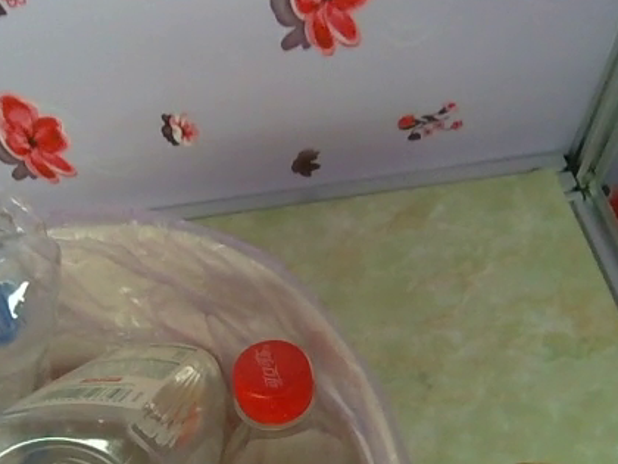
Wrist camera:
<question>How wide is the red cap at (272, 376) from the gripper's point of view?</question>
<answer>3.0 centimeters</answer>
